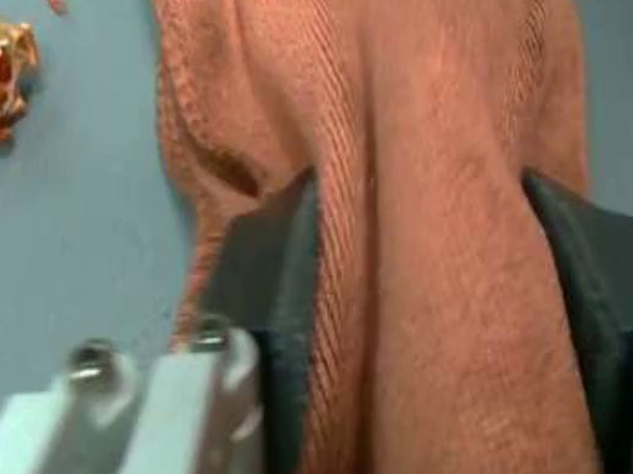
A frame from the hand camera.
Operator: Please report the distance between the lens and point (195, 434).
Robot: Roughly 6.7 cm from the viewpoint.
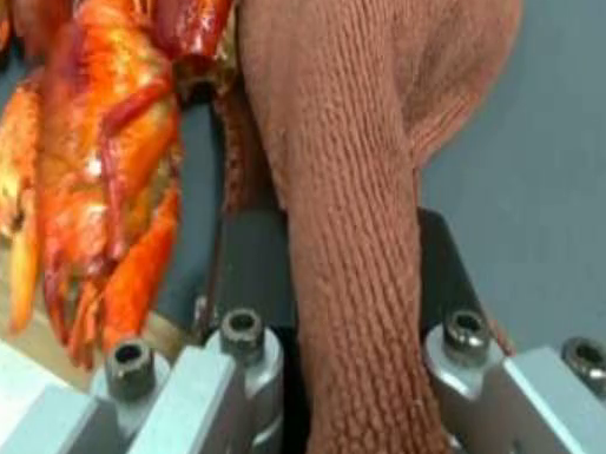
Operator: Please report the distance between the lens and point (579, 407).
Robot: Roughly 7.4 cm from the viewpoint.
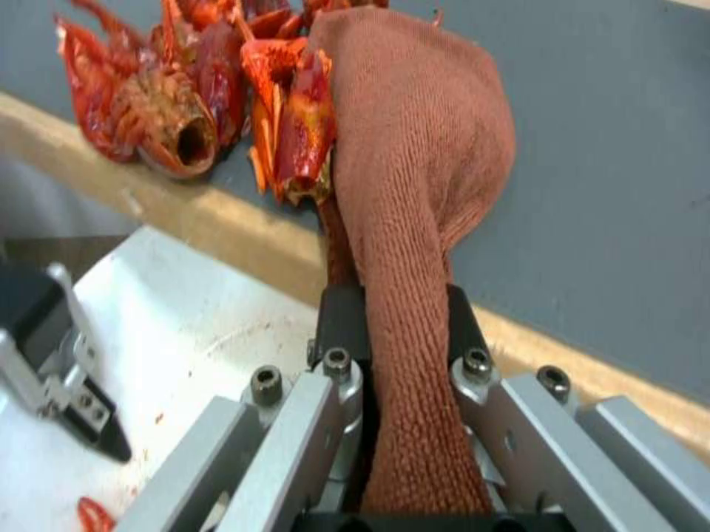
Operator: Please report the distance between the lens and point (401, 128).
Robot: Roughly 12.0 cm from the viewpoint.
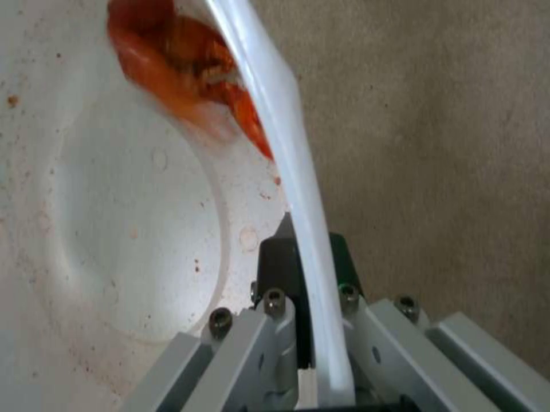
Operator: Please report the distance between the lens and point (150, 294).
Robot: Roughly 18.1 cm from the viewpoint.
